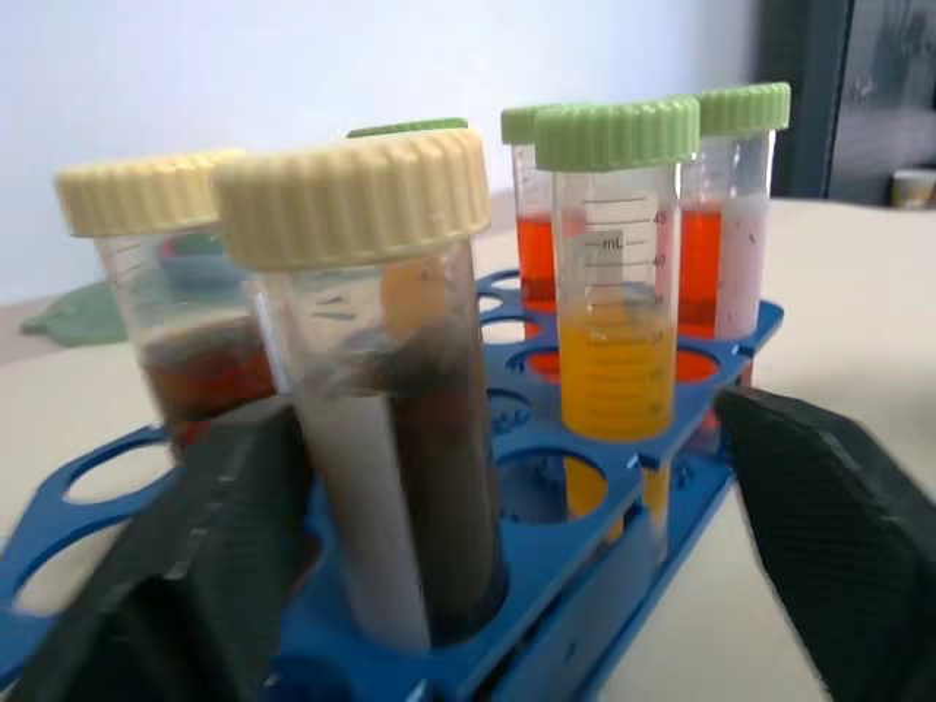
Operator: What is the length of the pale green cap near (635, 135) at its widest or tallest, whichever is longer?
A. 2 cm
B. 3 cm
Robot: B
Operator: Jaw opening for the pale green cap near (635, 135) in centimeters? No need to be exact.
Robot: 1 cm
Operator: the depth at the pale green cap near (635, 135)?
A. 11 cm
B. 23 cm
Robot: A
